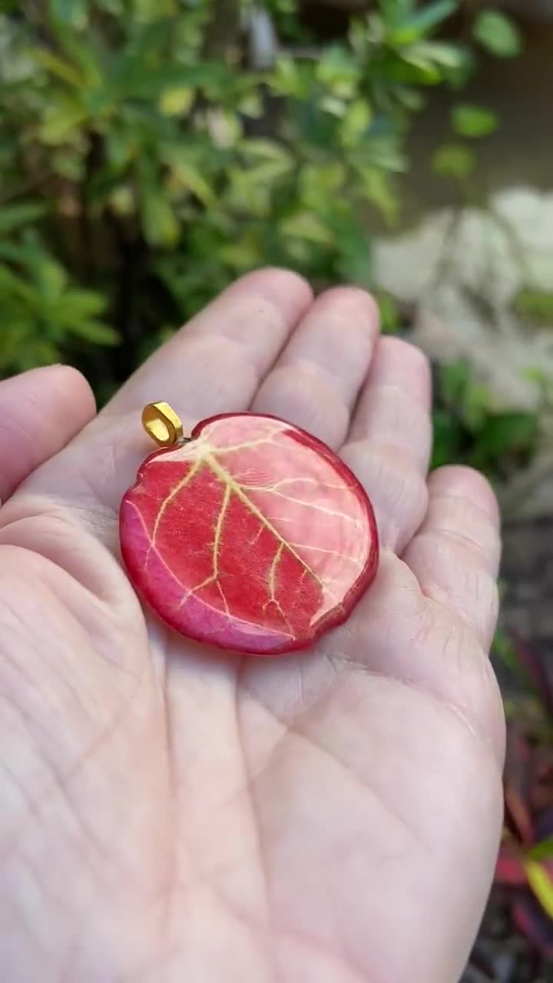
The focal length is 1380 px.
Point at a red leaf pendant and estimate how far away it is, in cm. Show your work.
Pixel: (246, 532)
Opposite edges: (140, 471), (358, 597)
Size in the image = √((358 - 140)² + (597 - 471)²) = 252 px
Real size ≈ 3.8 cm
Distance = focal length · real size / size in the image = 1380 · 3.8 / 252 = 20.8 cm
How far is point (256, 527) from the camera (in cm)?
21.0
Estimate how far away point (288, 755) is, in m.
0.192
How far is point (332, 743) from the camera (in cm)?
19.1
